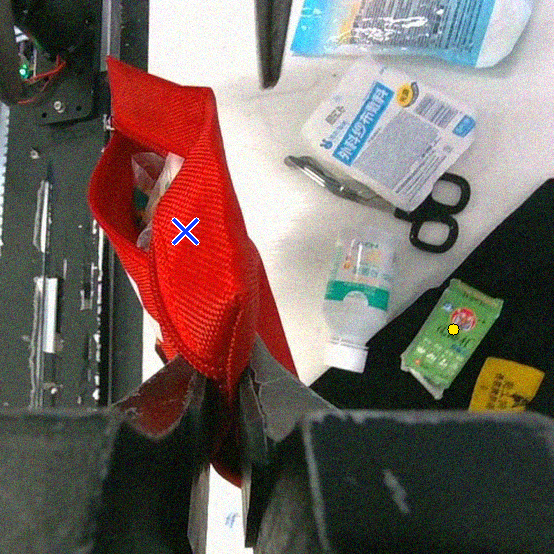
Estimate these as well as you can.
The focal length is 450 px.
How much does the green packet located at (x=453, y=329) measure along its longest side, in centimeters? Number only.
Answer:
7.1
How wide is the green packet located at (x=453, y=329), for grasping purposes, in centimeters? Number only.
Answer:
3.4
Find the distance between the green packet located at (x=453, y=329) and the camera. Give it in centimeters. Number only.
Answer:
28.8
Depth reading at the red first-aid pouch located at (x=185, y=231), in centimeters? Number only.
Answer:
10.8
